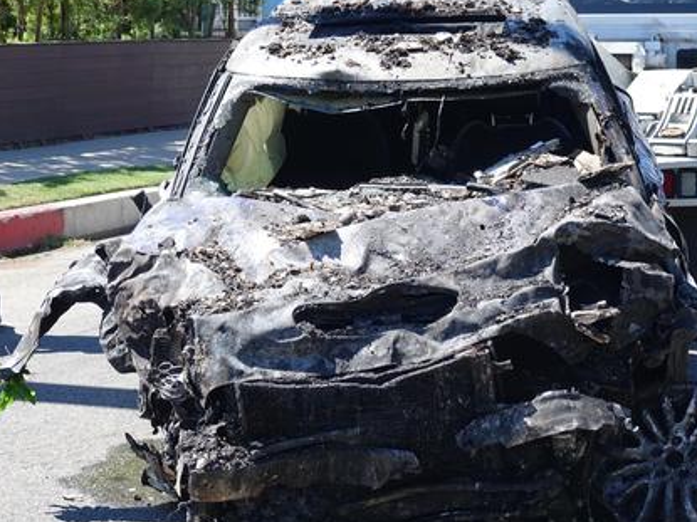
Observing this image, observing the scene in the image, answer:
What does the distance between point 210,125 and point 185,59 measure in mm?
14435

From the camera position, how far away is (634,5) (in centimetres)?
1084

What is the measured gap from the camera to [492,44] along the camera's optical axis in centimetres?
670

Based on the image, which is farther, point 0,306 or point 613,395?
point 0,306

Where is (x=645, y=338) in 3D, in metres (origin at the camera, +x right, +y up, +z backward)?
(1.01, -0.26, -5.21)

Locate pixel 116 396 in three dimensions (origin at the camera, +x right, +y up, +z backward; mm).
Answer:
(-1125, -660, -7553)

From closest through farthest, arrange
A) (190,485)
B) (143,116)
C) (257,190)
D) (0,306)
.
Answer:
(190,485)
(257,190)
(0,306)
(143,116)

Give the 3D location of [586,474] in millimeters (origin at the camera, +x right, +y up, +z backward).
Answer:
(778, -696, -5030)

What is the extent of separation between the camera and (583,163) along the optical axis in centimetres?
625

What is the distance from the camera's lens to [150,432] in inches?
268

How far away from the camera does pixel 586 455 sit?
4956 mm

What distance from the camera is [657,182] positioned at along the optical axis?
6329mm

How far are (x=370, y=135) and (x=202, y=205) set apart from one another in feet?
4.77

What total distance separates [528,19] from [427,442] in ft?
8.78

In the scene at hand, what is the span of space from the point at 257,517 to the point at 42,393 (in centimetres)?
307

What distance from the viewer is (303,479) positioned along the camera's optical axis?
15.5 feet

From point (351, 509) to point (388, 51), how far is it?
2.56 m

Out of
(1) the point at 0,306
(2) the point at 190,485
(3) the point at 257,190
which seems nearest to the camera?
(2) the point at 190,485

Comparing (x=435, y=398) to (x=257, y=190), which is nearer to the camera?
(x=435, y=398)

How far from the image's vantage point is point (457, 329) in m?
4.87

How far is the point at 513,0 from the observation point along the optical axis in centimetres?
710

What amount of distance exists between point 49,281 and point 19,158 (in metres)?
5.87

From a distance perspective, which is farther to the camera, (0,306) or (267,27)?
(0,306)
